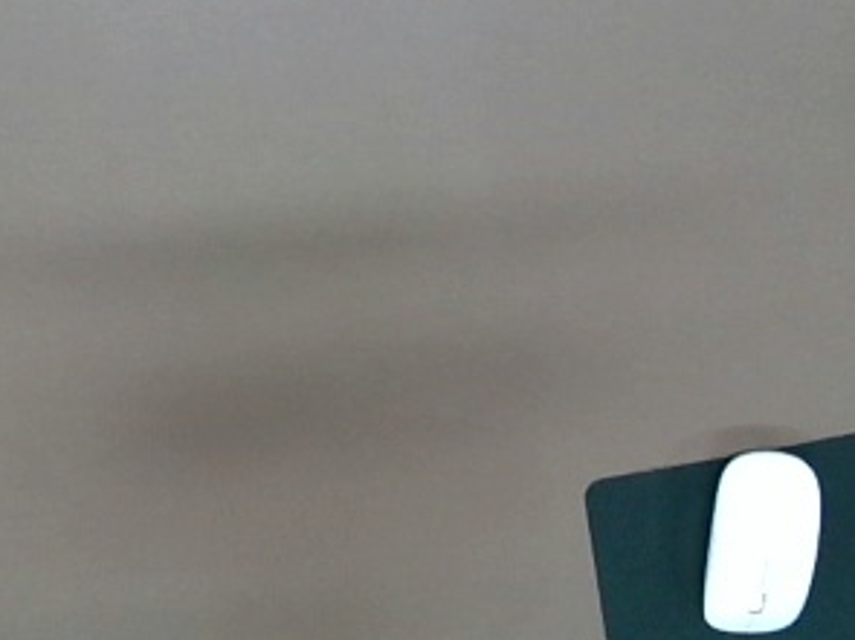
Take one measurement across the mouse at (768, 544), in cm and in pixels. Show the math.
Actual size ≈ 5.9 cm
Endpoints: (710, 537), (816, 550)
Apparent size = sqrt((816 - 710)^2 + (550 - 537)^2) = 107 px
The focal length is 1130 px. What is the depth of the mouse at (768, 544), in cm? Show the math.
Depth = focal length * actual size / apparent size = 1130 * 5.9 / 107 = 62.3 cm
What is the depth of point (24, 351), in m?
0.614
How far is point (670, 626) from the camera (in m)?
0.649
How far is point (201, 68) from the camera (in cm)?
57.6
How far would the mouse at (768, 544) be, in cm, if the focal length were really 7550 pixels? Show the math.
Depth = focal length * actual size / apparent size = 7550 * 5.9 / 107 = 416.3 cm
